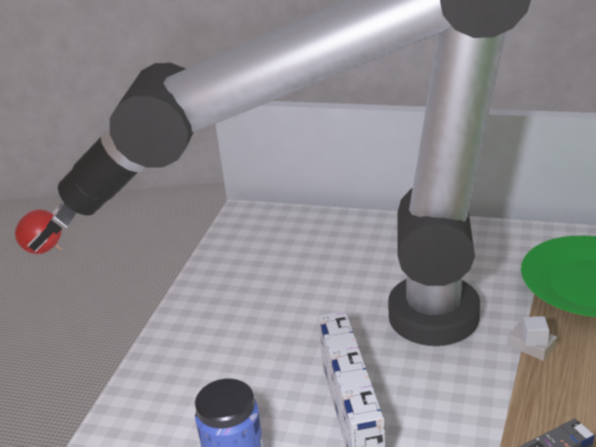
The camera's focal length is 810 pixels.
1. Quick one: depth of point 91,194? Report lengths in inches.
40.5 in
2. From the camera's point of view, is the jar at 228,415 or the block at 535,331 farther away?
The block
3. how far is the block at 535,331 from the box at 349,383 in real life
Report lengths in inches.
10.6 in
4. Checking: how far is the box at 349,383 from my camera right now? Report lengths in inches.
35.4 in
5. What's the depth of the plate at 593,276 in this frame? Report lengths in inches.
45.6 in
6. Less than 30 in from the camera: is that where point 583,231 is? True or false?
False
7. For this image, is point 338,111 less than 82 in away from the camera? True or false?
True
